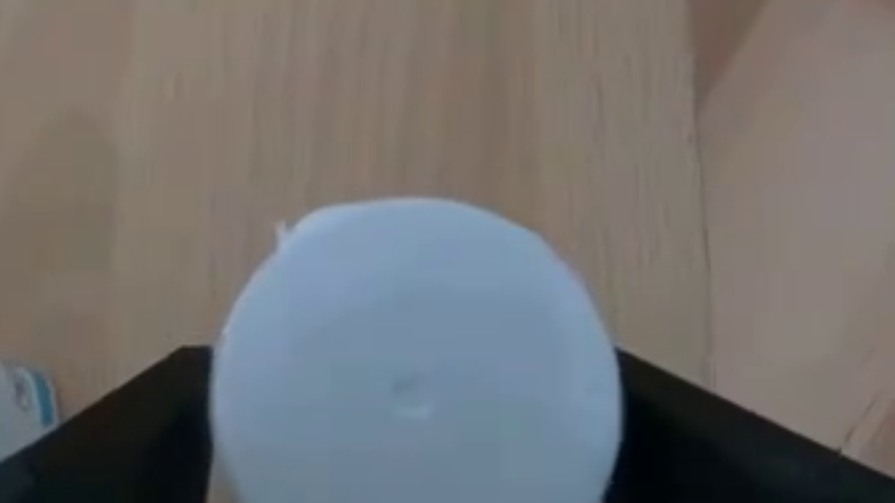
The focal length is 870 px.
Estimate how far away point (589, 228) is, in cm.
16.9
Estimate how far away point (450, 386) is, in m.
0.080
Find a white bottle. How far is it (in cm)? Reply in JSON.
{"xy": [418, 418], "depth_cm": 8.0}
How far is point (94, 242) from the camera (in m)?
0.174
